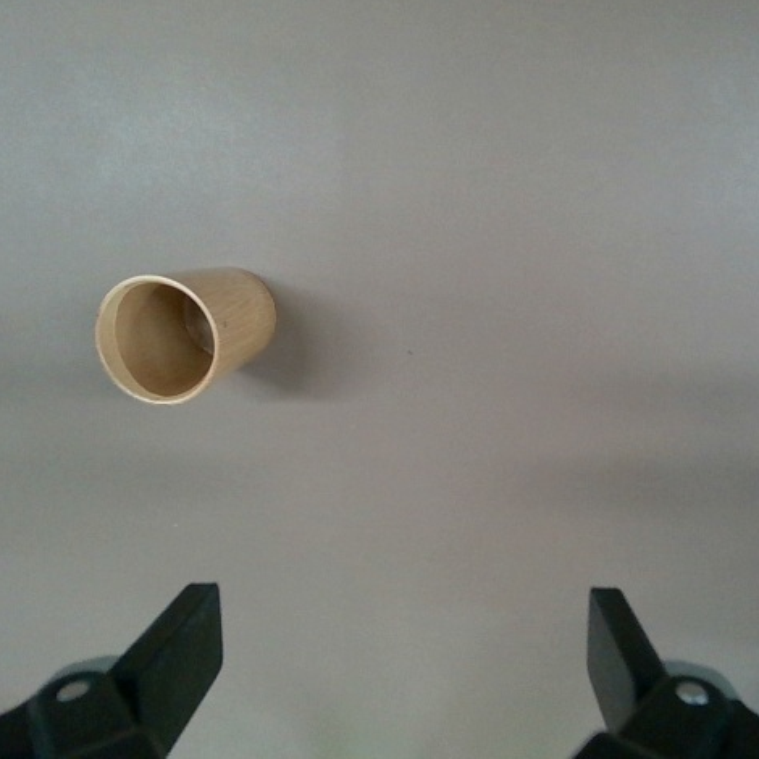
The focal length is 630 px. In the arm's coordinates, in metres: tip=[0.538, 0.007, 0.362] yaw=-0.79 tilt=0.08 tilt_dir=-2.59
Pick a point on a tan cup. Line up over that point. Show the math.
Tan cup: at (181, 333)
Where the gripper would land: (443, 363)
Error right in the picture ≈ -0.205 m
Error up in the picture ≈ 0.030 m
Picture right, in the arm's axes = (cos(yaw), sin(yaw)) = (cos(-0.79), sin(-0.79)) = (0.704, -0.710)
Picture up, in the arm's axes = (-sin(yaw), cos(yaw)) = (0.710, 0.704)
Move = error right * picture right + error up * picture up = -0.205 * (0.704, -0.710) + 0.030 * (0.710, 0.704) = (-0.123, 0.167) m
New position = tip + move = (0.538, 0.007) + (-0.123, 0.167) = (0.415, 0.174) m
Length of the move = sqrt((-0.123)^2 + 0.167^2) = 0.207 m
Lined up before moving (within 0.02 m)? 0.207 >= 0.02, so no
